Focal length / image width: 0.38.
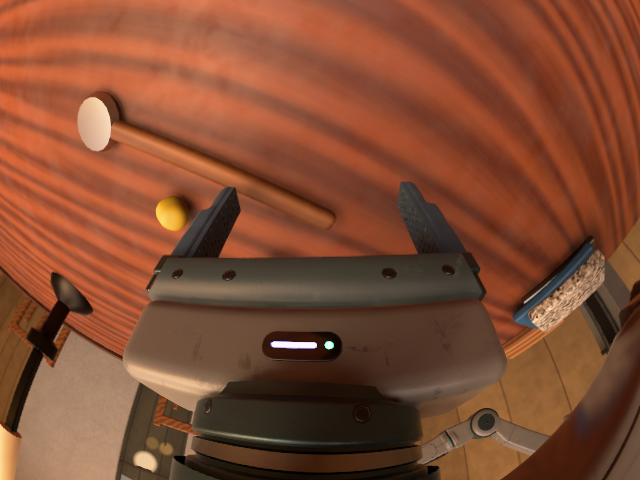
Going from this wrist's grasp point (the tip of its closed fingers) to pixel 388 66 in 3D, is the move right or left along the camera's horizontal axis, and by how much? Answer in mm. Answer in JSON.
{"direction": "right", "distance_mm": 48}

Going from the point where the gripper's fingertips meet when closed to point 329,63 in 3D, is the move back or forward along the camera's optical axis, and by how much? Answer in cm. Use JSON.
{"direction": "back", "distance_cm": 3.0}

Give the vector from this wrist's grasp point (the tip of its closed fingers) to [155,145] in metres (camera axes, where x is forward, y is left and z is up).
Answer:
(-0.011, 0.127, 0.044)

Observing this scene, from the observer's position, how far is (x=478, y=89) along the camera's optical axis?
13.2 cm

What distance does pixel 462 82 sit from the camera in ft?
0.428

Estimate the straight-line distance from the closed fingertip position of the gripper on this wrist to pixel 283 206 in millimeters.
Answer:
37

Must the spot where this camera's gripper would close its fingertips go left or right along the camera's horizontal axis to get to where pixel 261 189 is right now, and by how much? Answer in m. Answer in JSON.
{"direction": "left", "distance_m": 0.042}

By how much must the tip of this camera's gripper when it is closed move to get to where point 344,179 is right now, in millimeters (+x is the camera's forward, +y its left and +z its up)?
(25, -21, 17)

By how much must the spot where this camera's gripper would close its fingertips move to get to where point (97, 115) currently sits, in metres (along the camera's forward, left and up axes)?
(-0.036, 0.188, 0.076)

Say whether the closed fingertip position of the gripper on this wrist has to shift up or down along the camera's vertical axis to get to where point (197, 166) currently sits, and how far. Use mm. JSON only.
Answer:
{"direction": "up", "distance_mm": 26}

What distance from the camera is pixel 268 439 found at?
3.1cm

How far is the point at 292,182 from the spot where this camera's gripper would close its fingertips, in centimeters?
3.7

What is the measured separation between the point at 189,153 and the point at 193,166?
11mm

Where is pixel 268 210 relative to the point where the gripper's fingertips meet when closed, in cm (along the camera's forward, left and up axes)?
(4.4, 4.3, -0.5)

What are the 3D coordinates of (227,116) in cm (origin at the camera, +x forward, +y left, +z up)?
(15.3, 6.8, 9.1)

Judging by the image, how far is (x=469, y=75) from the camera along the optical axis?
126 millimetres

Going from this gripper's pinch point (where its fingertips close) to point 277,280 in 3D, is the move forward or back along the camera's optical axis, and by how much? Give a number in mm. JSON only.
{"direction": "back", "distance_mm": 89}

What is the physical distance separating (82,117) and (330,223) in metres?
0.253

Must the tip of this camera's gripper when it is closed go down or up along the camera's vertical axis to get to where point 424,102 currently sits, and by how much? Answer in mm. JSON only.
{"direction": "up", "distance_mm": 69}
